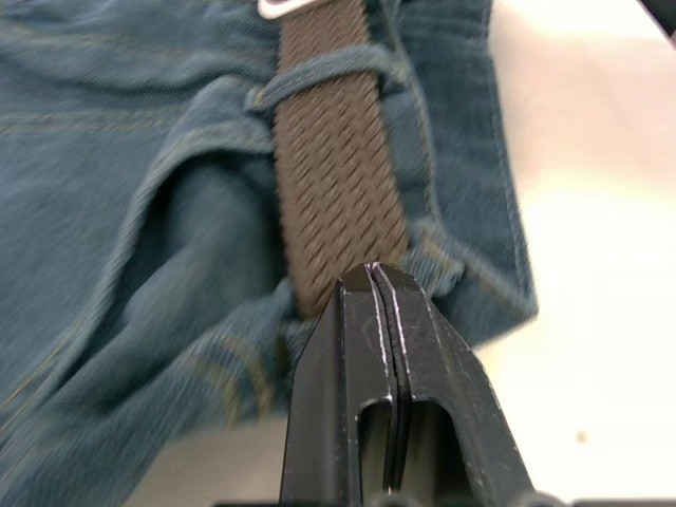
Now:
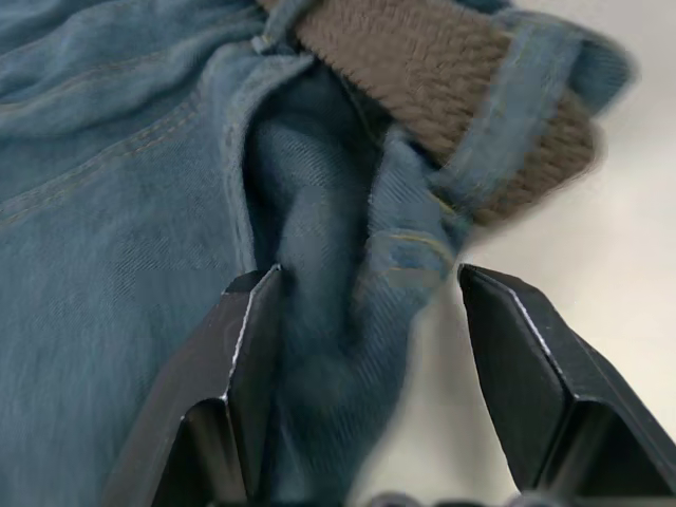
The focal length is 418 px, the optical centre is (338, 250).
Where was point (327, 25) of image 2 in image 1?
moved
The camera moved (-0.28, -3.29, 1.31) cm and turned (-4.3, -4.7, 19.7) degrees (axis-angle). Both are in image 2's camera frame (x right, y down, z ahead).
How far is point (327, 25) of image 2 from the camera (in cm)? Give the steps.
Same point in image 1: it moved, so can't triangulate
Estimated depth ~ 10.7 cm
